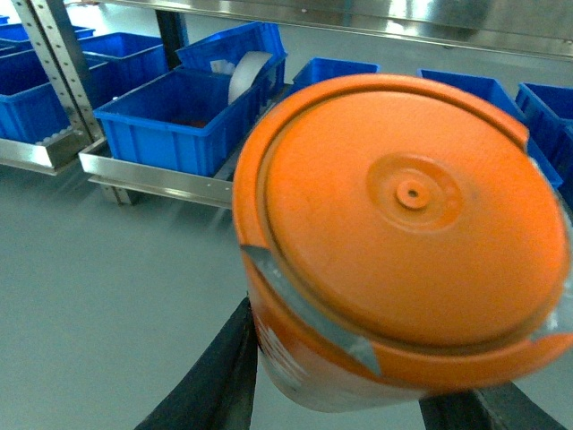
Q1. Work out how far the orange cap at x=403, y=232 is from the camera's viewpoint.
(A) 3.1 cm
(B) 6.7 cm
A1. (B) 6.7 cm

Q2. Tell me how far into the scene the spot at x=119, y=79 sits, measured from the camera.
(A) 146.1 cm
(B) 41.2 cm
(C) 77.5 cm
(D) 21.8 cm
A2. (A) 146.1 cm

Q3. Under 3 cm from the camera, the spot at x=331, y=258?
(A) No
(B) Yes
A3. (A) No

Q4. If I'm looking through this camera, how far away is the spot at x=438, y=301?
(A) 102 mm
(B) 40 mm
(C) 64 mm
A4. (C) 64 mm

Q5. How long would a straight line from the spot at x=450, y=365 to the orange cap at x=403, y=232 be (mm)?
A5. 24 mm

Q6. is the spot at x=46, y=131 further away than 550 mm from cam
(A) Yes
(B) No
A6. (A) Yes

